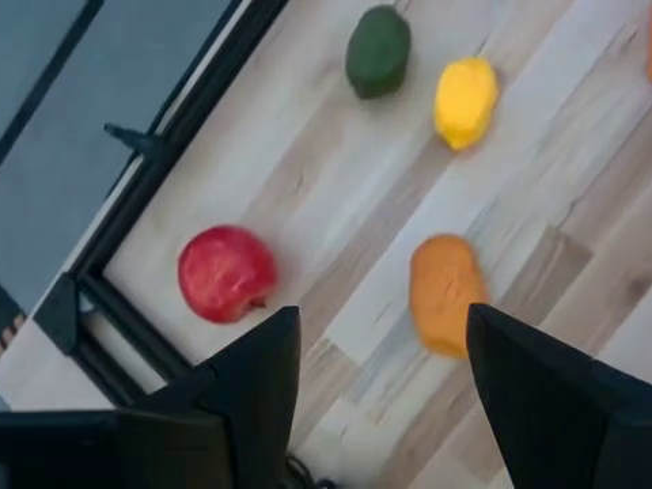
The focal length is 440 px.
distance the orange @ (447, 291) to the red apple @ (227, 273): 16.7cm
distance the surface at (288, 303) to the surface at (79, 31): 185.0cm
distance the surface at (200, 277) to the surface at (175, 141): 16.4cm
distance the surface at (4, 287) to the surface at (438, 254): 192.3cm
the surface at (438, 254) observed depth: 31.5cm
